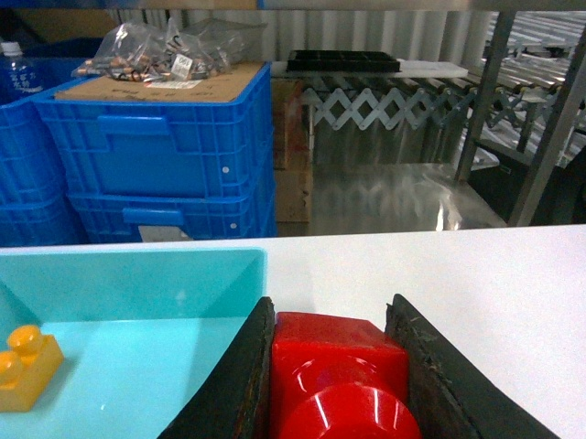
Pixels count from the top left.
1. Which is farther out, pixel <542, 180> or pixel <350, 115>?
The farther one is pixel <350, 115>.
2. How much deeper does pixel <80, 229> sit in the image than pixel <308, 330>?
By about 0.595 meters.
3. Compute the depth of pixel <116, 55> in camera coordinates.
Roughly 0.716 meters from the viewpoint.
